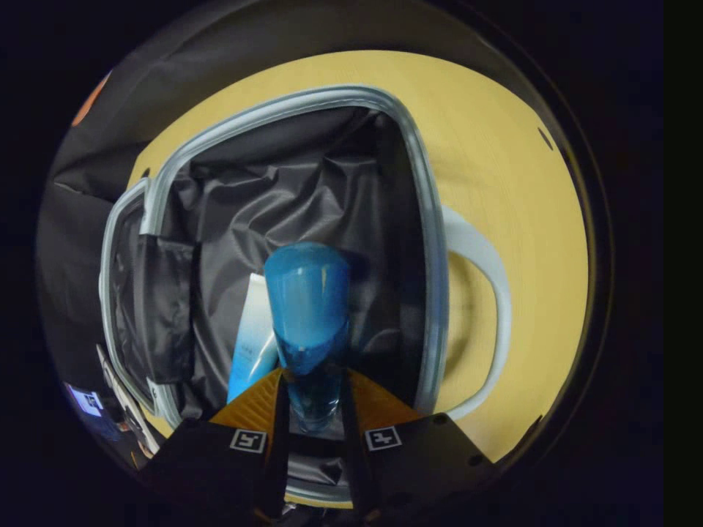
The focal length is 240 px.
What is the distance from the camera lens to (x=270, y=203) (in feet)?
0.586

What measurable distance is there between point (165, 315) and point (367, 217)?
7.58 inches

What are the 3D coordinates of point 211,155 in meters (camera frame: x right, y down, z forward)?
(-0.117, -0.110, 0.153)

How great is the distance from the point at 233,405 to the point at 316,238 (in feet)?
0.452

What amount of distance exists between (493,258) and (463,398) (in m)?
0.151

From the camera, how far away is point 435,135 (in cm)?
18.4

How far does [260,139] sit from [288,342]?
0.537 feet

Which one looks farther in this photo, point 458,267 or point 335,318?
point 458,267

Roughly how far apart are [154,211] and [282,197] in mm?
120

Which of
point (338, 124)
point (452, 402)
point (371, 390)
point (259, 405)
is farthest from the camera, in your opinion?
point (452, 402)

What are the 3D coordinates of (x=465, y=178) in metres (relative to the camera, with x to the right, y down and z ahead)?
(0.106, -0.085, 0.177)

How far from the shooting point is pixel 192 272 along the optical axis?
0.178m

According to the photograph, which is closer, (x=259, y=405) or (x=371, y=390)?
(x=259, y=405)

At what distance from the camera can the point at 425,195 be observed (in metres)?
0.098

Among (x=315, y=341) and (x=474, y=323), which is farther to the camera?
(x=474, y=323)

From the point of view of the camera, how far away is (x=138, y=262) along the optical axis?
0.133 meters

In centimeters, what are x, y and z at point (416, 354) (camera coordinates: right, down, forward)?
(3.3, 4.9, 10.1)

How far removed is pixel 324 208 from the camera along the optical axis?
0.173 meters

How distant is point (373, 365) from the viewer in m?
0.147

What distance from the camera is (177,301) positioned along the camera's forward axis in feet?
0.518

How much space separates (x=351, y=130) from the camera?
0.139 meters

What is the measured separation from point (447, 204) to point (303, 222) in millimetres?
121

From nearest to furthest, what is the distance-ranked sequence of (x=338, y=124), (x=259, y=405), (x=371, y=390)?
(x=259, y=405) < (x=371, y=390) < (x=338, y=124)
